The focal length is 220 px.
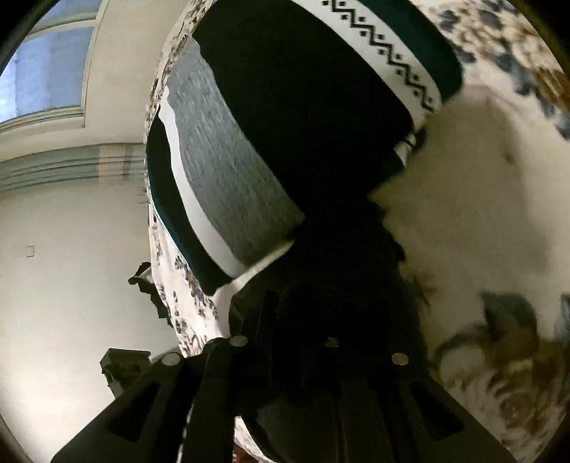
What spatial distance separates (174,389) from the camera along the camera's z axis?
2.04 inches

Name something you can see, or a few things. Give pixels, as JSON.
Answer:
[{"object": "black garment", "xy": [342, 249]}]

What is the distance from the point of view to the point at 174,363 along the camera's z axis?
65 millimetres

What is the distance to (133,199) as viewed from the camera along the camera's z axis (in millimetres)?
1524

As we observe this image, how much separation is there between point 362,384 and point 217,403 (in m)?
0.046

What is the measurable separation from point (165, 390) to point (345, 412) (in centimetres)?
5.5

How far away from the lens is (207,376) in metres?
0.058

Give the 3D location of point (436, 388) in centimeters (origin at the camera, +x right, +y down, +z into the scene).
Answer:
(5.1, 5.0, 4.7)

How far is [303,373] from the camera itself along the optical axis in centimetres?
7.0

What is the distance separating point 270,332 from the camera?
0.090 metres

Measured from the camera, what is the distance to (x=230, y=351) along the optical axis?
0.075m

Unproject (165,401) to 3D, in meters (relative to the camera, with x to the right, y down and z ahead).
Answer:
(-0.036, 0.048, 0.045)

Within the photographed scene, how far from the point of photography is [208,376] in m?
0.059

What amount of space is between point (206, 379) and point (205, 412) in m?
0.015
